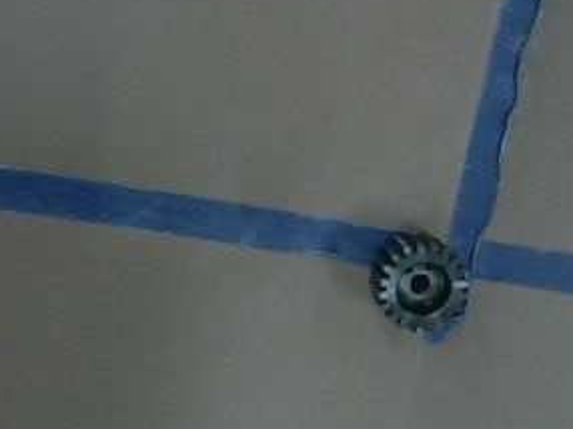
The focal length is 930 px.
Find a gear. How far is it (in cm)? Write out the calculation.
Pixel: (417, 277)
Endpoints: (396, 321), (447, 247)
Apparent span = √((447 − 396)² + (321 − 247)²) = 90 px
Physical span ≈ 2.1 cm
Depth = focal length × physical span / apparent span = 930 × 2.1 / 90 = 21.7 cm
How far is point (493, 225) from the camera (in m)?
0.226
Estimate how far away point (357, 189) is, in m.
0.221
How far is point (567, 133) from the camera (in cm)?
22.3
